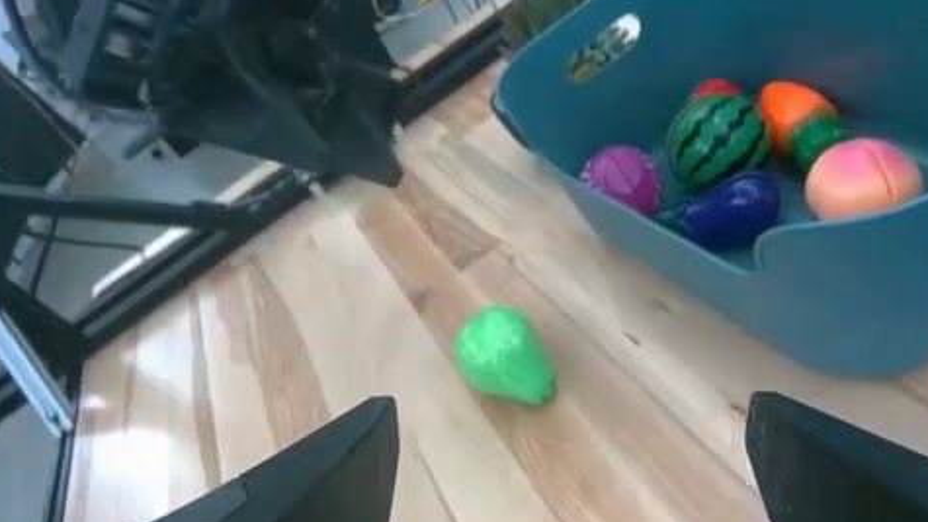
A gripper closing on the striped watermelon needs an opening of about 5.7 centimeters.
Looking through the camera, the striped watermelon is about 37.0 centimeters away.
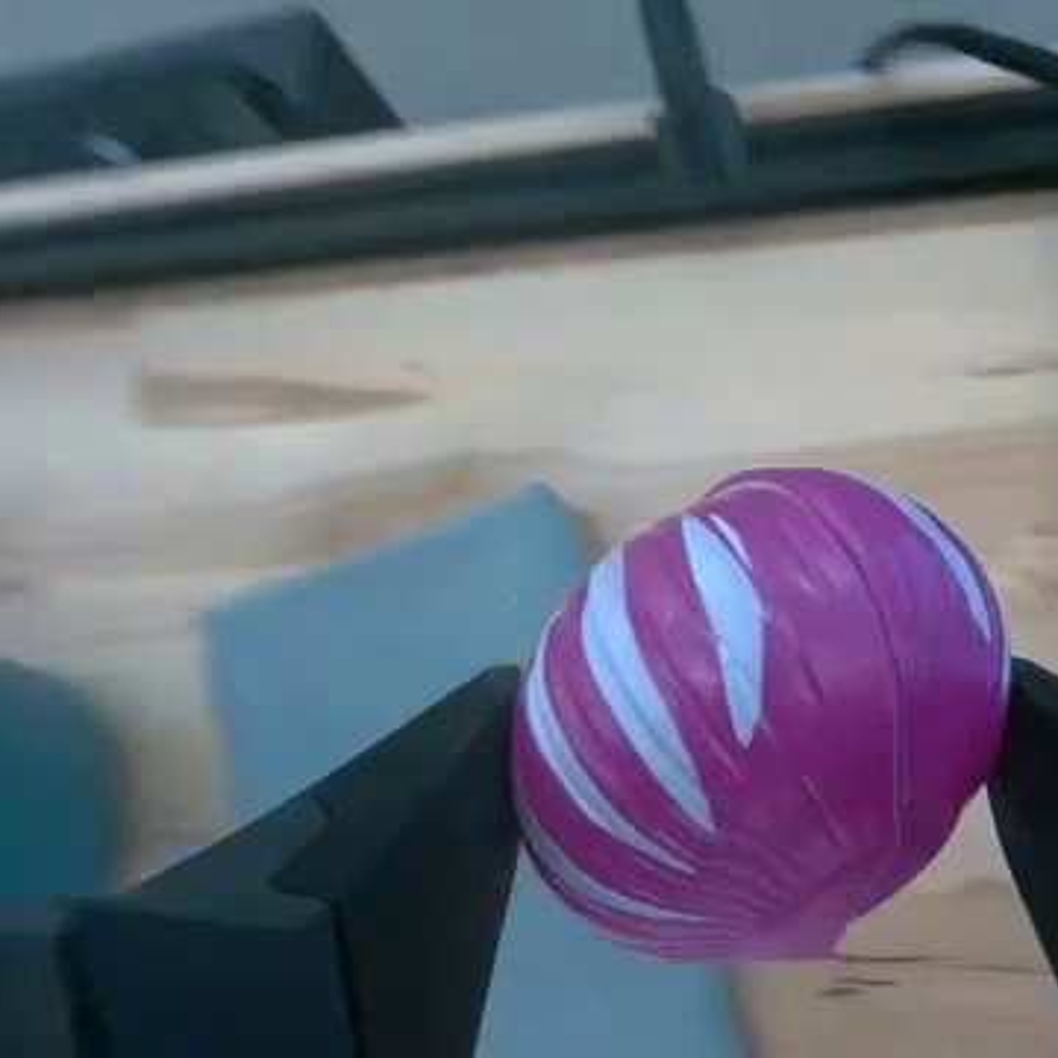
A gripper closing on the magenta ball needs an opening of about 4.2 centimeters.
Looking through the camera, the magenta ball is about 8.0 centimeters away.
